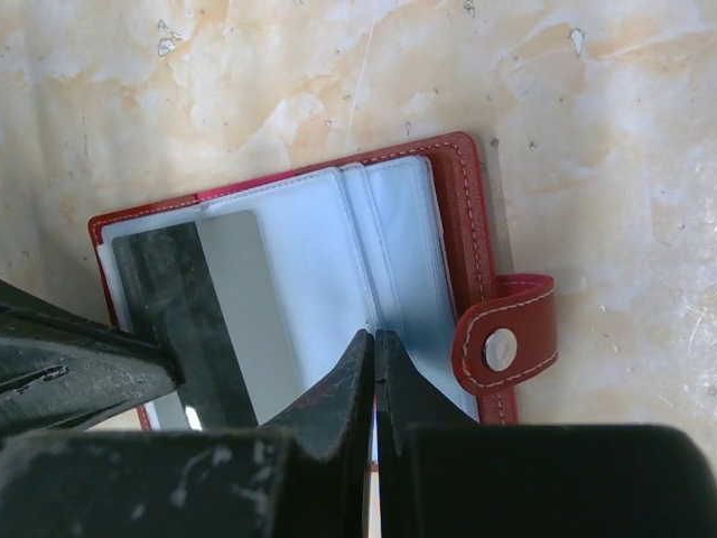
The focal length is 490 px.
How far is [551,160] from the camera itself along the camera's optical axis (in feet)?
0.414

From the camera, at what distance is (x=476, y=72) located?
131 millimetres

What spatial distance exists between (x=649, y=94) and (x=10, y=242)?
26.8cm

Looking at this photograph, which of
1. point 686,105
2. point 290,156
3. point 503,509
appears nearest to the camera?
point 503,509

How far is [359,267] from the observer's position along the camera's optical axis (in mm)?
145

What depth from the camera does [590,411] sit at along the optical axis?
13.2cm

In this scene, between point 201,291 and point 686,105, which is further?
point 201,291

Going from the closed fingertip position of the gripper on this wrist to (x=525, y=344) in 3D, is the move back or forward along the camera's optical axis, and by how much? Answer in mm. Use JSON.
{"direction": "back", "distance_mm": 33}

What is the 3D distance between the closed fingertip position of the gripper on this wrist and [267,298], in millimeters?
40

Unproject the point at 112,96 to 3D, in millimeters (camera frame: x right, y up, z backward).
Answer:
(-95, 66, -193)

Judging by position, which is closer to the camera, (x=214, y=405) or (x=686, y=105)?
(x=686, y=105)

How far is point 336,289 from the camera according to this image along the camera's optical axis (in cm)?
15.0

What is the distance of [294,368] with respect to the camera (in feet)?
0.532

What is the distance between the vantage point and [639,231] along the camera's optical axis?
0.392 ft

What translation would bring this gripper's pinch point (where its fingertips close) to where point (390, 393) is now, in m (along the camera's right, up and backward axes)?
(0.000, -0.003, 0.055)

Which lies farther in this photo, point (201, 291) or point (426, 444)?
point (201, 291)

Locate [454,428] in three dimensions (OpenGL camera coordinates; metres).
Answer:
(0.007, -0.011, -0.034)

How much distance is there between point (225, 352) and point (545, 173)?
0.397ft

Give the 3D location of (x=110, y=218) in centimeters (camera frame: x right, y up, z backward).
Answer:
(-9.9, 2.0, -20.0)

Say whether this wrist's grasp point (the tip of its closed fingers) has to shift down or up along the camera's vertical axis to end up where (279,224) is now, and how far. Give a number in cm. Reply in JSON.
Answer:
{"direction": "up", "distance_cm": 3.5}

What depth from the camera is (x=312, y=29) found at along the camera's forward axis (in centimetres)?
15.1

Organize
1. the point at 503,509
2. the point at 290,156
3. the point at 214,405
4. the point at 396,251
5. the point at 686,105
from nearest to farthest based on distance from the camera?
the point at 503,509
the point at 686,105
the point at 396,251
the point at 290,156
the point at 214,405

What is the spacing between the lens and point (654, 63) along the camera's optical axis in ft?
0.367

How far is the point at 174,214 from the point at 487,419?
128 mm

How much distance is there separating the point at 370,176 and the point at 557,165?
52 mm

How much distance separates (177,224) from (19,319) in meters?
0.060
